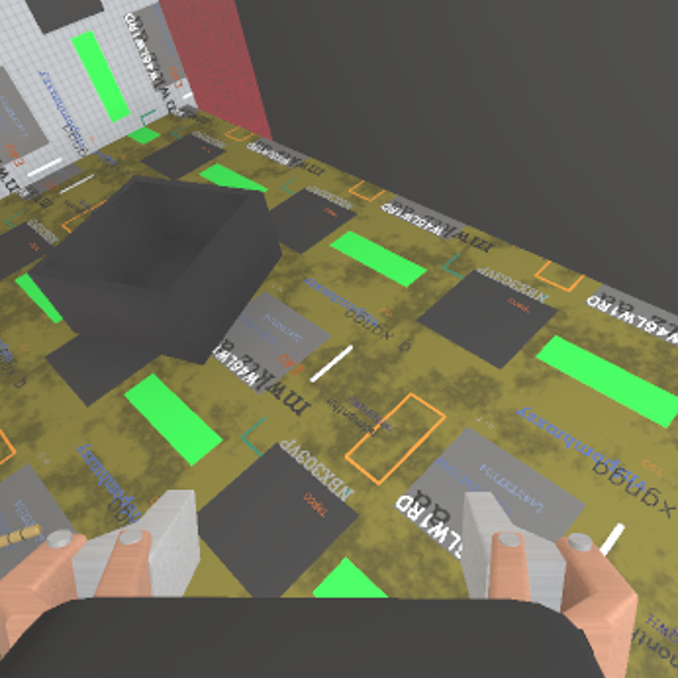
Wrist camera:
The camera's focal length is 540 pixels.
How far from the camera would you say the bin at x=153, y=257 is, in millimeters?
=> Estimated at 506 mm.
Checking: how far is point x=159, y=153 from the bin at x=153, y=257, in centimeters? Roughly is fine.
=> Estimated: 20 cm.
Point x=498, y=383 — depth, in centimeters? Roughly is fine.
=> It's 35 cm away.
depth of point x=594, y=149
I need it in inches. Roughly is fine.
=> Depth: 19 in.
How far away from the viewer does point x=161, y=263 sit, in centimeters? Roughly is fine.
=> 50 cm.
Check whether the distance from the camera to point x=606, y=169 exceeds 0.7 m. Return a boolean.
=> false
